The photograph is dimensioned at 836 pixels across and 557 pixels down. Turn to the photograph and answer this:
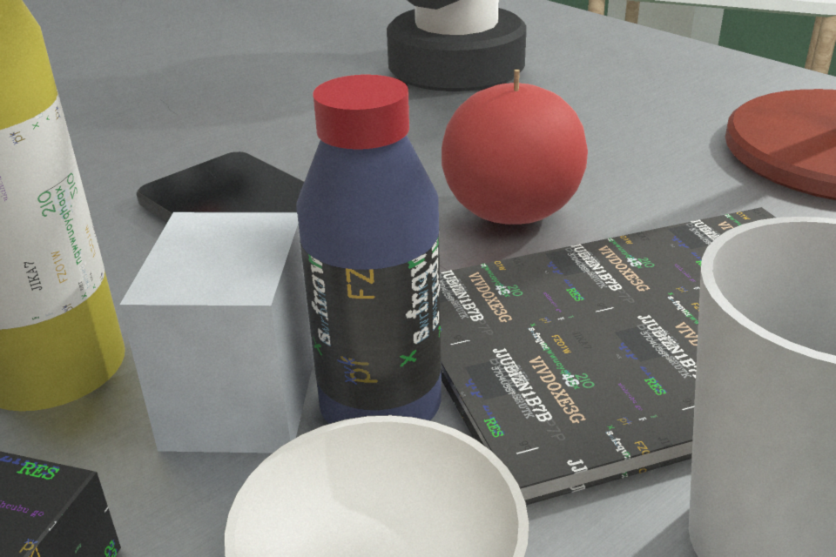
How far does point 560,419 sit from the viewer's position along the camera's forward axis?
31.6cm

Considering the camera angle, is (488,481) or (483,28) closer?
(488,481)

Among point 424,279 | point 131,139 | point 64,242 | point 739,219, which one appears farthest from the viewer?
point 131,139

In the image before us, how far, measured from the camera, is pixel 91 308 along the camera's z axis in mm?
339

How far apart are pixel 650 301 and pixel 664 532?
0.120 m

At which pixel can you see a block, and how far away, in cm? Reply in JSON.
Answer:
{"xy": [222, 332], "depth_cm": 29.0}

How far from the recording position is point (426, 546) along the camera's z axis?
277 millimetres

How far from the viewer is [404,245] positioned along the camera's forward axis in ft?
0.924

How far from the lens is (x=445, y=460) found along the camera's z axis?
29.5 centimetres

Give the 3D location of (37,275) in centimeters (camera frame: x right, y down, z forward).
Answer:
(-13.8, -0.1, 31.5)

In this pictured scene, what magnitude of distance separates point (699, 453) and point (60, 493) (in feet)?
0.618

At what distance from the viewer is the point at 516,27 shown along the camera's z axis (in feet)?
2.043

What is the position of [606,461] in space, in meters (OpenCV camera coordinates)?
(0.065, 0.063, 0.298)

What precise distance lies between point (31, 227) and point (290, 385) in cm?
10.6

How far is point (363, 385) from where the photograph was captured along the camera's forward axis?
30.9cm

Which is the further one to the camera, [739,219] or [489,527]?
[739,219]

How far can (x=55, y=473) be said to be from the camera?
263mm

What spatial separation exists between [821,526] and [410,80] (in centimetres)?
45.5
